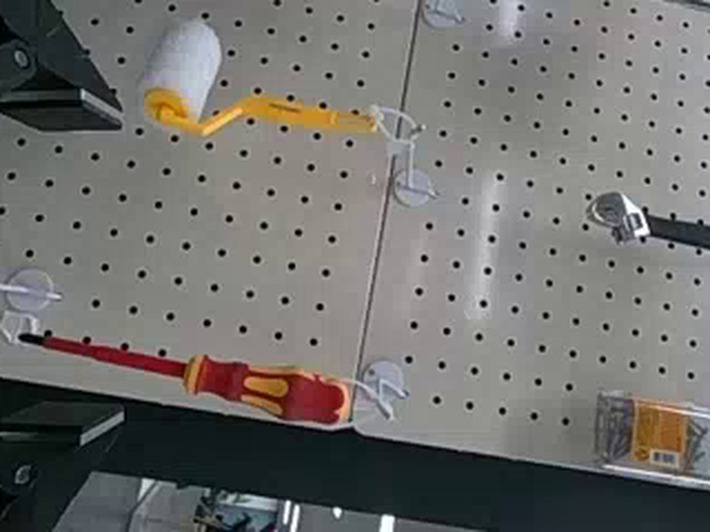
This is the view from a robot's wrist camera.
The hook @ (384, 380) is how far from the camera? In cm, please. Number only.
39.5
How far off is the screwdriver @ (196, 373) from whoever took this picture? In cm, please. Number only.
28.1
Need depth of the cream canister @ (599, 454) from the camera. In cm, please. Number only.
Cream canister not visible
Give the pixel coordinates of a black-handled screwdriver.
Can't see any black-handled screwdriver
